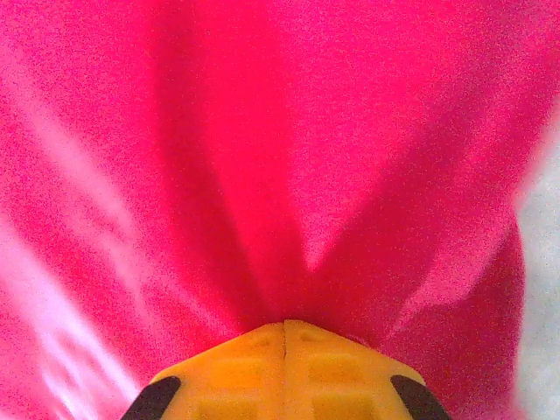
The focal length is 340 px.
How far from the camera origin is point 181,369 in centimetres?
6.7

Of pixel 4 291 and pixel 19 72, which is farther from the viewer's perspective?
pixel 4 291

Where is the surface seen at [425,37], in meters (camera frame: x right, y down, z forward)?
(0.028, -0.034, 0.066)

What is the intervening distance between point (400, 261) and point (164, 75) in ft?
0.227

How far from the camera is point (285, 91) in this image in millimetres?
74

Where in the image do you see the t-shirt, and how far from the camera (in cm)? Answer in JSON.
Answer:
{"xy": [262, 140], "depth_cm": 7.9}

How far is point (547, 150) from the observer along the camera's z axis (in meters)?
0.069

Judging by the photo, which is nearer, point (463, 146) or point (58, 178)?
point (463, 146)

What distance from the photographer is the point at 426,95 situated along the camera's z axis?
0.228 feet

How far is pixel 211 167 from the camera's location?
0.084m

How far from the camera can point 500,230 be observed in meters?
0.074

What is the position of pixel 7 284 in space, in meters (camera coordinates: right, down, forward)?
(-0.093, 0.025, 0.115)

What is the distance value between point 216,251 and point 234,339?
0.076 feet

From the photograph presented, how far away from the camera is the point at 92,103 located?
0.278 ft

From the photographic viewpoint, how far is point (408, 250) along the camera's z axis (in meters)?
0.078

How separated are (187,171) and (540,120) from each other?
7.8cm

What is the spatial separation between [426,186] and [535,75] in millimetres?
29

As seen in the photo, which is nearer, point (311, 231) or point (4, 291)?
point (311, 231)
